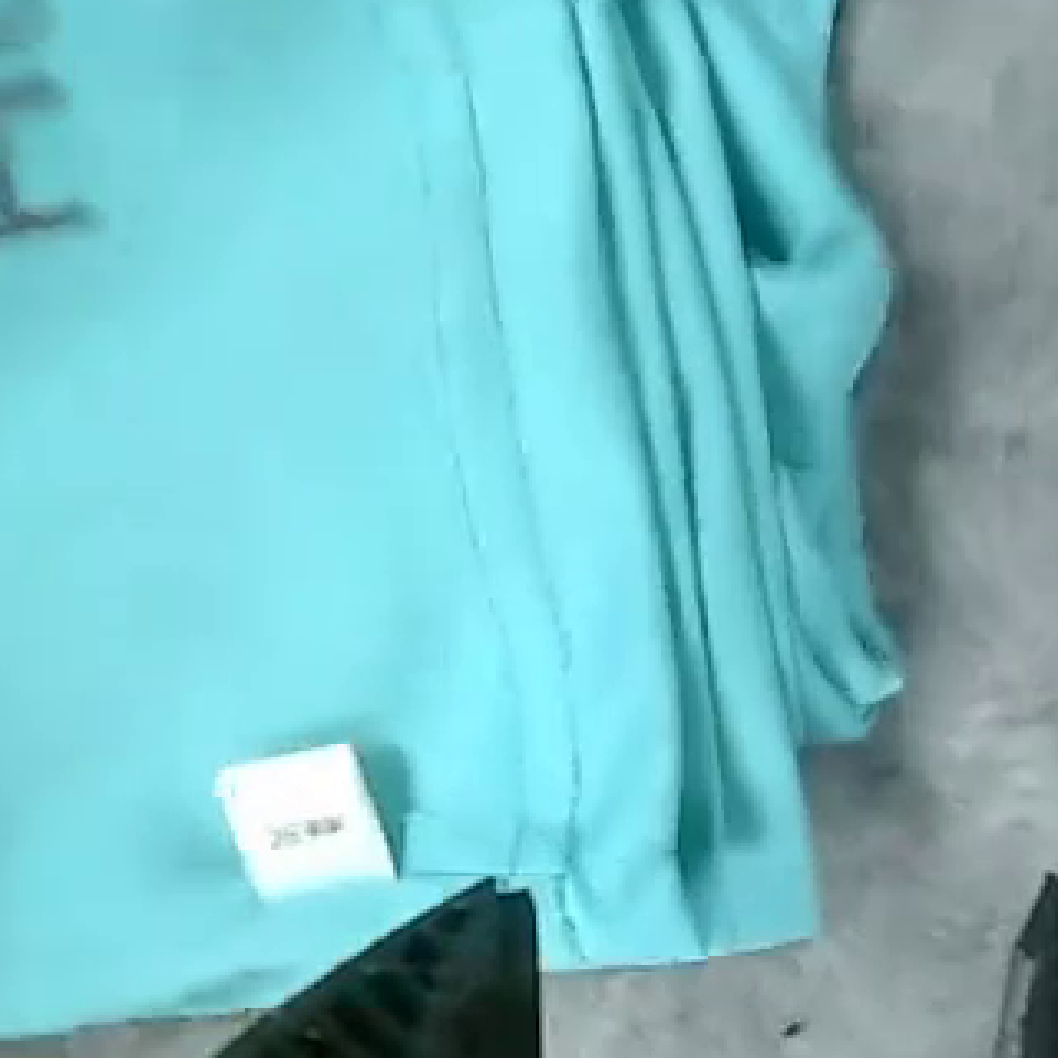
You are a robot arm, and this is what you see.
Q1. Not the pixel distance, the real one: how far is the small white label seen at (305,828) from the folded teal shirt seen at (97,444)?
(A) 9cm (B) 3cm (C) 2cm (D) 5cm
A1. (D)

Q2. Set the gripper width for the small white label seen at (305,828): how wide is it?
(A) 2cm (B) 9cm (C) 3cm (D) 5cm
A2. (A)

